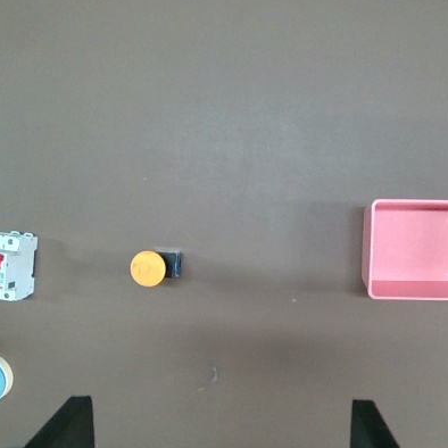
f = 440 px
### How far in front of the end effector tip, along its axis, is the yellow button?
0.310 meters

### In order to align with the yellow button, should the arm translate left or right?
left

